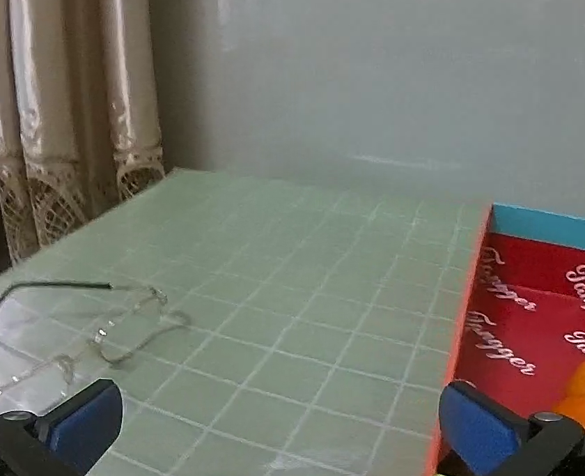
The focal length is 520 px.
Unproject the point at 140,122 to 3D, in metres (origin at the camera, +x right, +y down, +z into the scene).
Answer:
(-0.174, -0.134, 0.571)

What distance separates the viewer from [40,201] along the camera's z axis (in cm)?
54.1

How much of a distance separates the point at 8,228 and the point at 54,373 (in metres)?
0.393

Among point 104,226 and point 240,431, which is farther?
point 104,226

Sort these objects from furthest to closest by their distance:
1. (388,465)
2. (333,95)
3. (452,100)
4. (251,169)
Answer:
(251,169)
(333,95)
(452,100)
(388,465)

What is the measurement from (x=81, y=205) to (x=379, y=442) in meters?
0.470

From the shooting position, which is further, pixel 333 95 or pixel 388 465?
pixel 333 95

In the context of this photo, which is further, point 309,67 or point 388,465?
point 309,67

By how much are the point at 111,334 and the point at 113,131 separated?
0.358 m

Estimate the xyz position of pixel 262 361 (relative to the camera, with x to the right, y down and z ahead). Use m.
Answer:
(-0.016, 0.065, 0.269)

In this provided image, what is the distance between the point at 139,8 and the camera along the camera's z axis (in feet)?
1.730

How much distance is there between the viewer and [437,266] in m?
0.364

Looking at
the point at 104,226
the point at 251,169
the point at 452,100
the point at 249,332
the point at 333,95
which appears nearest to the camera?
the point at 249,332

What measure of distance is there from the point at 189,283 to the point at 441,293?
0.551 ft

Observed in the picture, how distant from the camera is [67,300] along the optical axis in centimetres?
32.1

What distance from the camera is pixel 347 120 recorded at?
0.537 meters

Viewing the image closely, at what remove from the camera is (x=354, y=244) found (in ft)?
1.306

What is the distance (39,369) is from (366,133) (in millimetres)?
395

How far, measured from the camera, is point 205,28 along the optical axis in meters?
0.567

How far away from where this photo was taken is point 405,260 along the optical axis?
1.226 ft

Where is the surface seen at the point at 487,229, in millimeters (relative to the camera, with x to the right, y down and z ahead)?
(118, -6, 300)

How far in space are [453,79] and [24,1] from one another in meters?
0.453

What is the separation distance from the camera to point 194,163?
0.637m
